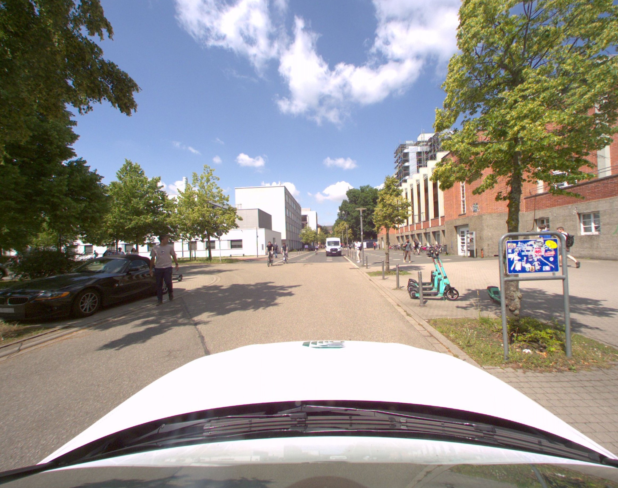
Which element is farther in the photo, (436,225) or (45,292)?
(436,225)

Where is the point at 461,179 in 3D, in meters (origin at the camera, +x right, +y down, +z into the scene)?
(3.12, -1.29, 5.11)

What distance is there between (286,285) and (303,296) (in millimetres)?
2142

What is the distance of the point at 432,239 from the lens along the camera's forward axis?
32.0 m

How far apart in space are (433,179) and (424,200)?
3298 cm

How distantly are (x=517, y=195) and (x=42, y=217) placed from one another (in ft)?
54.2

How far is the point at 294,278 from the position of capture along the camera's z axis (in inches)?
445

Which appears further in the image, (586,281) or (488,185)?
(586,281)

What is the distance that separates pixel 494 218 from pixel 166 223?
90.5 feet

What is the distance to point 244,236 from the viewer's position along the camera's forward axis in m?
44.0

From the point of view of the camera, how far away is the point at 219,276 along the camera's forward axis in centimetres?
1337

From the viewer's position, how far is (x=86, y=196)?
44.2ft

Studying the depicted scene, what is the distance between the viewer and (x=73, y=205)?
1156 cm

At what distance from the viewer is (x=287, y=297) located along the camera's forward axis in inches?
294

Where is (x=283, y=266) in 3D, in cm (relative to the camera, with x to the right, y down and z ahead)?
(-173, 154, 1837)

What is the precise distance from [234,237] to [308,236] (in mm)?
22549

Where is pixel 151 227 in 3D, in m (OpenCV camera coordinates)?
(-14.95, -1.51, 25.45)

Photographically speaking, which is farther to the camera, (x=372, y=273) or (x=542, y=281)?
(x=372, y=273)

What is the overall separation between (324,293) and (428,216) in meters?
37.1

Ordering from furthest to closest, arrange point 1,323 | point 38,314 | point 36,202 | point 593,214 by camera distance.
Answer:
point 593,214 > point 36,202 > point 38,314 > point 1,323

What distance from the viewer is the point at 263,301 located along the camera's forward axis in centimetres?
709

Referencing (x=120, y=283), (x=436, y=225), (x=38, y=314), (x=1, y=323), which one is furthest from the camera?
(x=436, y=225)

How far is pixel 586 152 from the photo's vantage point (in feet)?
12.4
